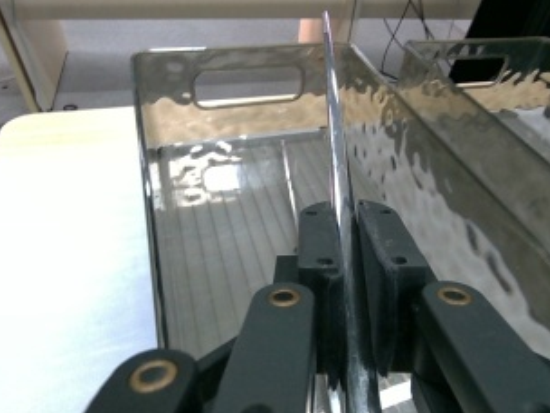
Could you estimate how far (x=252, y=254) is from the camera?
23.7 cm

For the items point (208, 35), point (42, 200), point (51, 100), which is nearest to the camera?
point (42, 200)

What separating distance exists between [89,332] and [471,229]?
19.6 centimetres

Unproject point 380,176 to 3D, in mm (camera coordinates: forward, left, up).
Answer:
(271, -75, 21)

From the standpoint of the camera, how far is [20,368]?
187mm

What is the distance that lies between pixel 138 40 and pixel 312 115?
1.94m

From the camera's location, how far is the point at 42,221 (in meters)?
0.25

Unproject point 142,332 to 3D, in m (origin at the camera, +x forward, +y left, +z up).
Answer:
(0.201, 0.065, -0.062)

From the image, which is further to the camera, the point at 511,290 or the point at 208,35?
the point at 208,35

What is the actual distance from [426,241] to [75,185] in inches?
9.10

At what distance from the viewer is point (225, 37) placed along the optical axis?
1.93 meters

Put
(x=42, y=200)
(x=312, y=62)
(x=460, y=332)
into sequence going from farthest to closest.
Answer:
(x=312, y=62)
(x=42, y=200)
(x=460, y=332)

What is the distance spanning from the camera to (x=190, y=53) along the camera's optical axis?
27.2cm

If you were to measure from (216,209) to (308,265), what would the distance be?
0.624 feet

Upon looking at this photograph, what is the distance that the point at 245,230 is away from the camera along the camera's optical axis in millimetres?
250

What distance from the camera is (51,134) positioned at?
0.32 metres

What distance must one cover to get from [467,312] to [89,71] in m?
1.99

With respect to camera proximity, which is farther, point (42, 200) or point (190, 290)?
point (42, 200)

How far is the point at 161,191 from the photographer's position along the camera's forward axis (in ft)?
0.90

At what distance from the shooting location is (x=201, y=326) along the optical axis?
0.663 ft

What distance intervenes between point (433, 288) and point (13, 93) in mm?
1958

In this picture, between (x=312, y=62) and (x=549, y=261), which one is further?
(x=312, y=62)

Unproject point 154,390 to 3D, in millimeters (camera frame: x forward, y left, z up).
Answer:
(53, 16, -24)
